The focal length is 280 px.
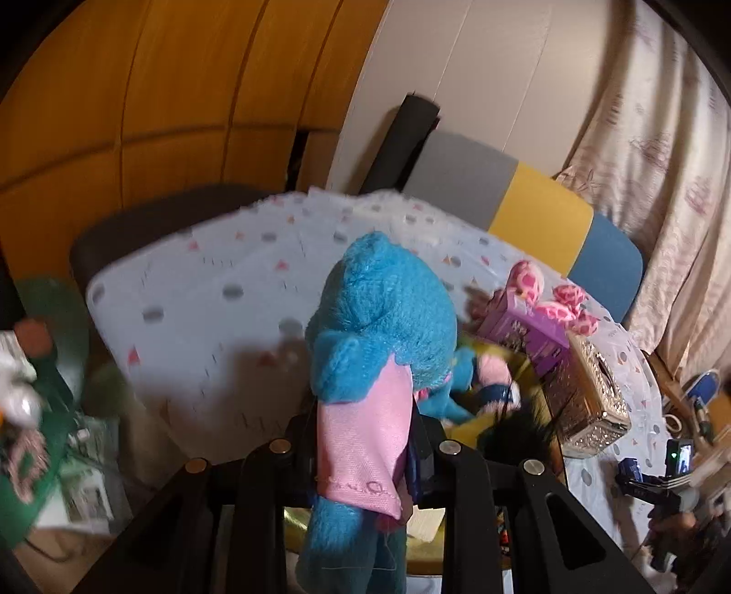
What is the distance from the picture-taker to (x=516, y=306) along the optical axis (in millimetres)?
342

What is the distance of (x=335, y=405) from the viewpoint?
86mm

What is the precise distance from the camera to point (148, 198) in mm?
556

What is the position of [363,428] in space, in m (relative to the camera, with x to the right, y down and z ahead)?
(0.000, 0.033, 0.081)

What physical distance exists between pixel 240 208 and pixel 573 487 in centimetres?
83.2

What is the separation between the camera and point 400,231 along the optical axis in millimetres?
660

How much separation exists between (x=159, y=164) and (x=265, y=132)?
45.0 centimetres

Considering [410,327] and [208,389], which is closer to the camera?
[410,327]

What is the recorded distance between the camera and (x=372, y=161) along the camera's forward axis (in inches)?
51.30

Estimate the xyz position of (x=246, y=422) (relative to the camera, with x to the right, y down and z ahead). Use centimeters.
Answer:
(-11.1, 9.6, 23.7)

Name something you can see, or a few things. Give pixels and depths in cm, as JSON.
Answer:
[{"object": "blue plush", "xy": [384, 320], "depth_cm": 10.0}]

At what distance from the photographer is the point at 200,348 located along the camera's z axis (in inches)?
11.06

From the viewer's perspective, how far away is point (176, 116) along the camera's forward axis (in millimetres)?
480

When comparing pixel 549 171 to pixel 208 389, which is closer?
pixel 208 389

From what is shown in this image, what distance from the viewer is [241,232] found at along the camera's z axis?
0.499 m

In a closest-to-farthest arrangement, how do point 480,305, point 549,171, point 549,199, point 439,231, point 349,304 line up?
point 349,304 < point 480,305 < point 439,231 < point 549,199 < point 549,171

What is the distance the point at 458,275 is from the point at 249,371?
1.573ft
